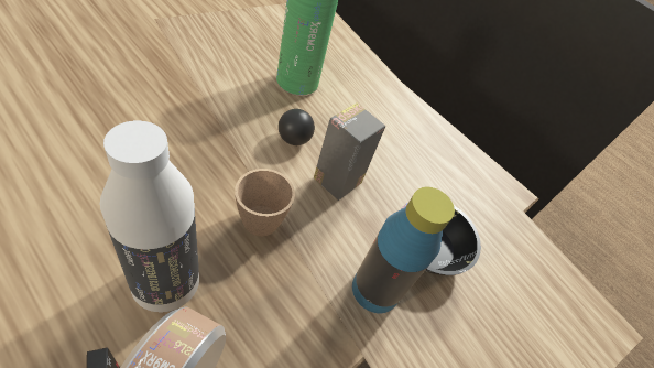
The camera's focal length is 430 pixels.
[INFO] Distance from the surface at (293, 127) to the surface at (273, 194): 8 cm
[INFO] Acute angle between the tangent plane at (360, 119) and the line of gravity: 90°
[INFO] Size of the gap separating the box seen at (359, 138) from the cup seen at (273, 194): 5 cm
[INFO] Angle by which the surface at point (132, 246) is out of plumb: 0°
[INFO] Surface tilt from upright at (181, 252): 0°
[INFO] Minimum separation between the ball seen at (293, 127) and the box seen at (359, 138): 3 cm
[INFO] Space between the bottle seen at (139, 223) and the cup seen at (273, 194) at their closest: 5 cm
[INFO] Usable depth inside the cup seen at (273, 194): 4 cm
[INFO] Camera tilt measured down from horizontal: 50°
